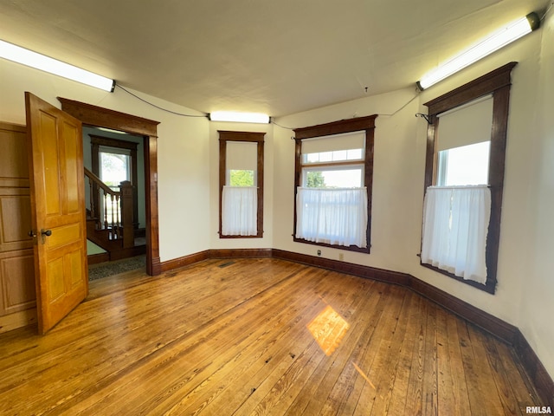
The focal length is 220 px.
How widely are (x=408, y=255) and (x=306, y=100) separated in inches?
111

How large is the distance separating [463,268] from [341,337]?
1.55 meters

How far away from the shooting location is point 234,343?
200cm

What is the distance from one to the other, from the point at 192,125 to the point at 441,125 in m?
3.81

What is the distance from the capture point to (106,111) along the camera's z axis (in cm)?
296

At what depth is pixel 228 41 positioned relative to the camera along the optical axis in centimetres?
213

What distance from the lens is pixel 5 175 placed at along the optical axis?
2096mm

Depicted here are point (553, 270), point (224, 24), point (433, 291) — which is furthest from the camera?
point (433, 291)

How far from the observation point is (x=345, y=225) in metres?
3.66

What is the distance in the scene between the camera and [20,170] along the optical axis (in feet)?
7.11

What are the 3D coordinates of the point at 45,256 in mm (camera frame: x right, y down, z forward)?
(-2212, 467, 2107)

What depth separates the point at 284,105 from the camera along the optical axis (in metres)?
3.72

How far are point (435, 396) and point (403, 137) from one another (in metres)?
2.92

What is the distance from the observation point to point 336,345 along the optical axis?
1.99m

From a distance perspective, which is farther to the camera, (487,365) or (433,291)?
(433,291)

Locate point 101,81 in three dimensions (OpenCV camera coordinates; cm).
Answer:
(-226, -163, 284)

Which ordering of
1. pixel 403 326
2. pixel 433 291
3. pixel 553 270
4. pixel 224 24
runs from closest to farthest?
pixel 553 270 < pixel 224 24 < pixel 403 326 < pixel 433 291

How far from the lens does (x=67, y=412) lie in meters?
1.35

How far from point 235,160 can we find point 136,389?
359 centimetres

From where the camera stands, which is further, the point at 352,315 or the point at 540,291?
the point at 352,315

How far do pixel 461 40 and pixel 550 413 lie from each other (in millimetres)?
2995

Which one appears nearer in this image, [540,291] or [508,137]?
[540,291]

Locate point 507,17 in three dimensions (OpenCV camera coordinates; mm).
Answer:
(1943, -1601, 1858)
